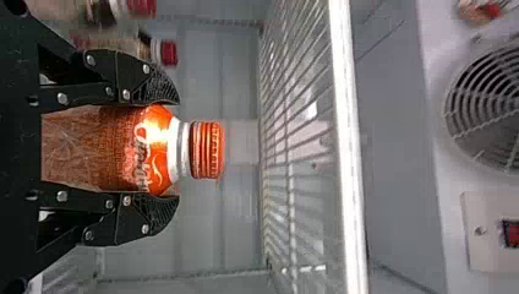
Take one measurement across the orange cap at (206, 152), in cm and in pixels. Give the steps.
Real size ~ 3.3 cm
Endpoints: (206, 121), (206, 178)
Size in the image = 178 - 121 = 57 px
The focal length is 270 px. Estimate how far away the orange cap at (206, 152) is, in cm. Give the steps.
Distance = focal length * real size / size in the image = 270 * 3.3 / 57 = 15.6 cm
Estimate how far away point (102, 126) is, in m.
0.139
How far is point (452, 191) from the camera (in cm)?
33.9
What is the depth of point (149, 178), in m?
0.140
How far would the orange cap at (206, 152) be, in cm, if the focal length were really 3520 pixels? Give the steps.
Distance = focal length * real size / size in the image = 3520 * 3.3 / 57 = 203.8 cm
